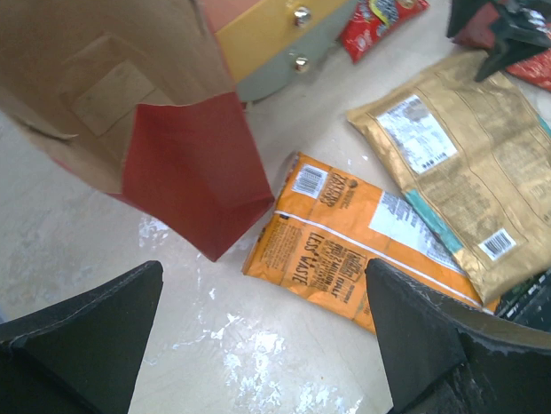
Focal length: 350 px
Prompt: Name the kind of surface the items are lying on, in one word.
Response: Floor

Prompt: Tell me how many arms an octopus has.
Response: An octopus has eight arms.

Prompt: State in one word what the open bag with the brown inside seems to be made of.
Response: Paper

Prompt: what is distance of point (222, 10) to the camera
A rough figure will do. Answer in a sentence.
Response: From the lens, point (222, 10) is about 12 inches away.

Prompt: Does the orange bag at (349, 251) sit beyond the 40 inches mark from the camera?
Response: No

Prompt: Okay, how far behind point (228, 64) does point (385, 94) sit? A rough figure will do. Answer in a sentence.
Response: Point (385, 94) sits deeper in the scene than point (228, 64), by 5 inches.

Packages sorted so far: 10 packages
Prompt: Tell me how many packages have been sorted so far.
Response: 10 packages

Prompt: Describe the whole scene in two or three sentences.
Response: Several packages lie on a pale, shiny surface, including an orange mailer with printed text and a tan one with white labels. An open paper bag, red outside and brown inside, is at the upper left, near a yellow and grey box-like object with metal knobs. Dark gripper fingers reach in from the bottom edge.

